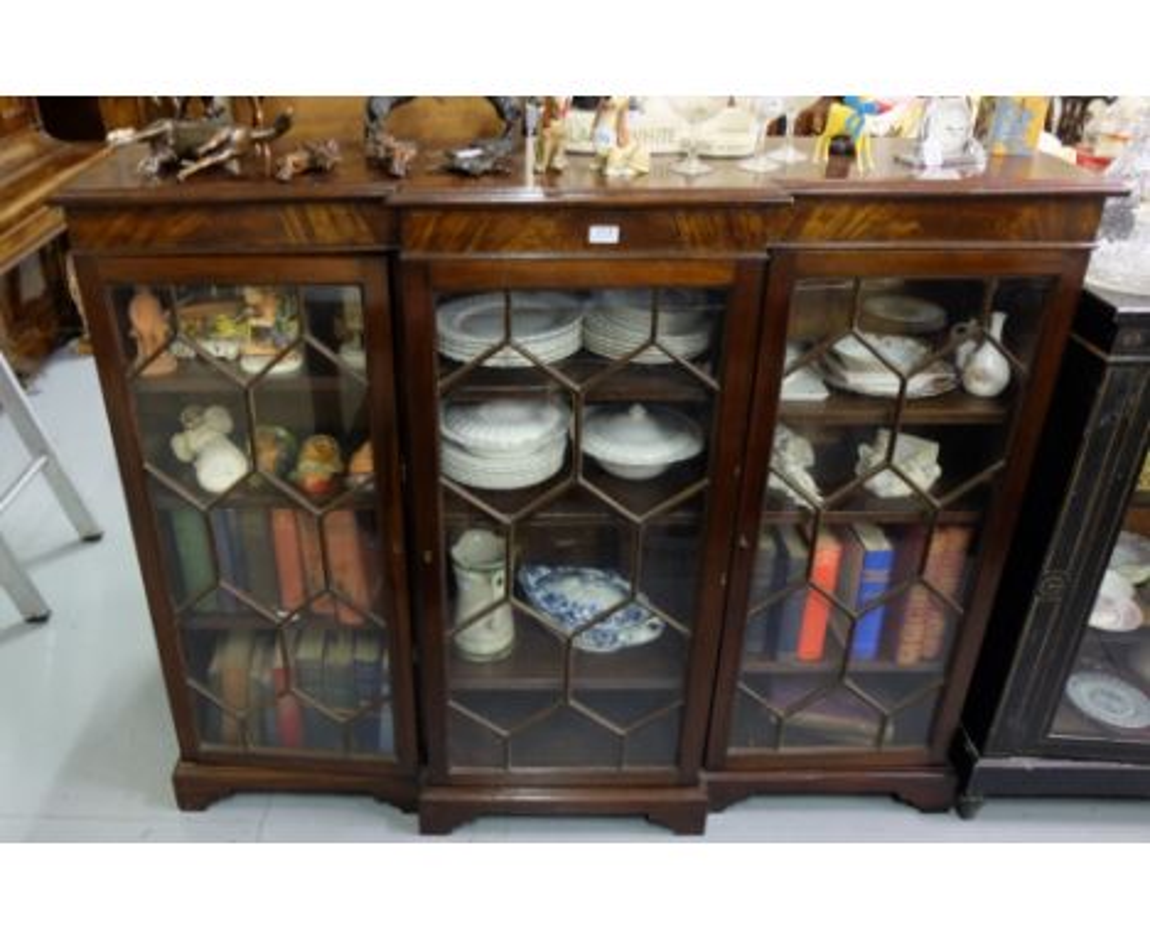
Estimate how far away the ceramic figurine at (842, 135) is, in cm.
128.7
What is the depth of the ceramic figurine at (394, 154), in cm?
124.4
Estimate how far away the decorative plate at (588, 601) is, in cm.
150.4
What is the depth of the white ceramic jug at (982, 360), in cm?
133.4
